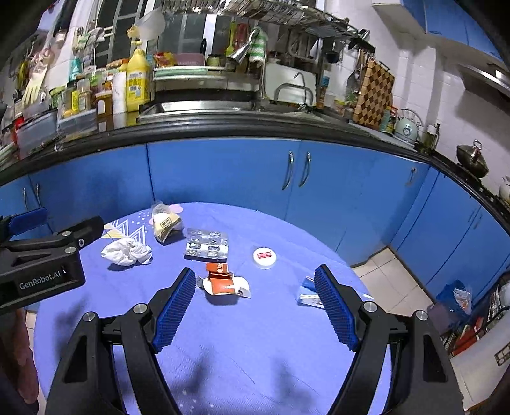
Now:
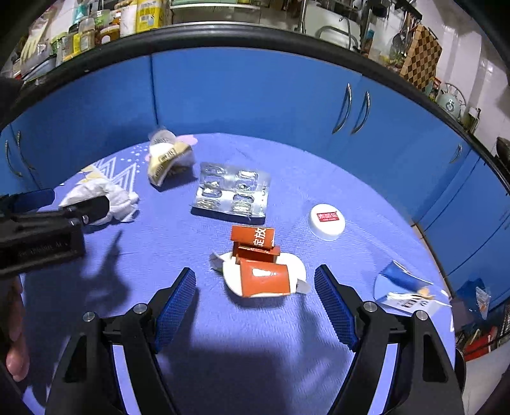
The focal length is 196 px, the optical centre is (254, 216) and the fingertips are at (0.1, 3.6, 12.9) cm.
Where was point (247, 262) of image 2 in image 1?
[215, 279]
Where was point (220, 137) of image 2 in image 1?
[198, 205]
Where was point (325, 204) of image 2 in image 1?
[263, 247]
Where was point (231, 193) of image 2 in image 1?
[207, 246]
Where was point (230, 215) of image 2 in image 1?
[207, 258]
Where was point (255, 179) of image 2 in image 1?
[219, 236]
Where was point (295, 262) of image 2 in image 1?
[243, 281]
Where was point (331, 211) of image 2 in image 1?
[266, 251]
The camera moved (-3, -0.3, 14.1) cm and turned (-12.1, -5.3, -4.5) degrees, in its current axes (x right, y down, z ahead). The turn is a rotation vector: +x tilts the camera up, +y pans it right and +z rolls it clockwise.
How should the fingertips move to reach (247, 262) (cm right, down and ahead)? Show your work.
Same point in image 1: (215, 279)
Lens distortion: too large to triangulate
Depth by eye ≈ 12.2 cm
Right of the camera = (x - centre x) * depth / focal length = (247 - 254) * 12.2 / 196 = -0.4 cm
Down from the camera = (y - centre y) * depth / focal length = (262 - 216) * 12.2 / 196 = 2.9 cm
From the fingertips = (right, down, depth) - fingertips = (-0.4, 2.9, 12.2) - (0.1, 3.6, 12.9) = (-0.5, -0.7, -0.7) cm
Is that point where the fingertips would close? yes
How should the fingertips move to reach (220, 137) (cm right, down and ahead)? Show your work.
Same point in image 1: (198, 205)
Lens distortion: too large to triangulate
Depth by eye ≈ 28.3 cm
Right of the camera ≈ -5.4 cm
Down from the camera ≈ -12.4 cm
From the fingertips = (right, down, depth) - fingertips = (-5.4, -12.4, 28.3) - (0.1, 3.6, 12.9) = (-5.5, -16.0, 15.4) cm
Is that point where the fingertips would close? no
